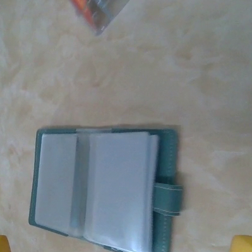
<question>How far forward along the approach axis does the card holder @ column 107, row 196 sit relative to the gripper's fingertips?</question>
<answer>10.3 cm more.</answer>
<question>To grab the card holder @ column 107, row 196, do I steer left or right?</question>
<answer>Left.</answer>
